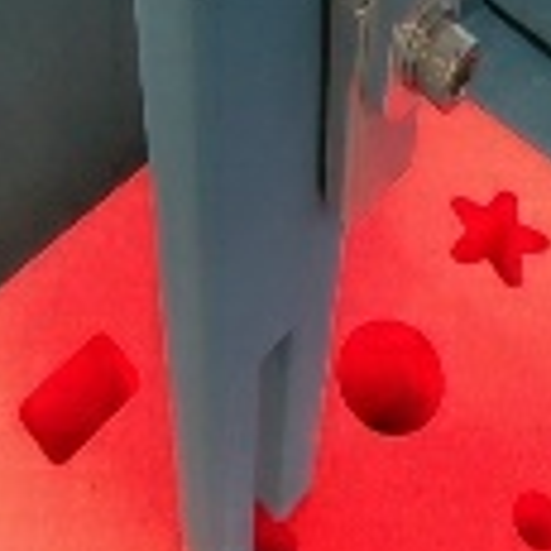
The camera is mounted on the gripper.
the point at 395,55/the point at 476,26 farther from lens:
The point at 476,26
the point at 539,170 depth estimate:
29.6 cm
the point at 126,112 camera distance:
32.2 cm
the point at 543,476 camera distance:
22.9 cm
